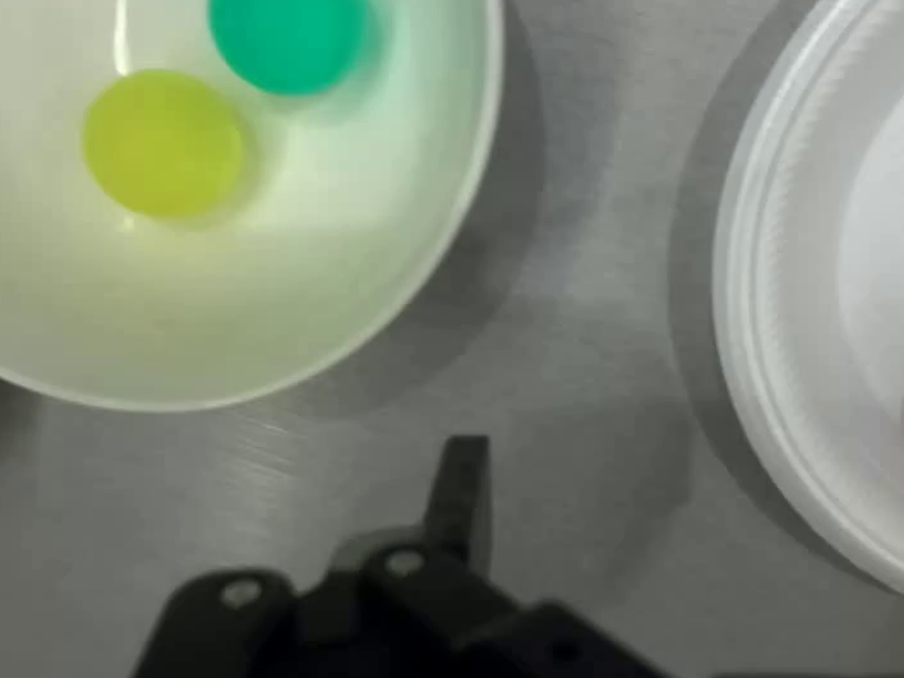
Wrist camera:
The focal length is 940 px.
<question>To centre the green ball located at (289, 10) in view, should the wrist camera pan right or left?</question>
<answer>left</answer>
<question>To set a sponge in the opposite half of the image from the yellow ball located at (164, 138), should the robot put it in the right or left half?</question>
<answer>right</answer>
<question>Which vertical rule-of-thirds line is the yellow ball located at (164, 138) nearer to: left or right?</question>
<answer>left</answer>
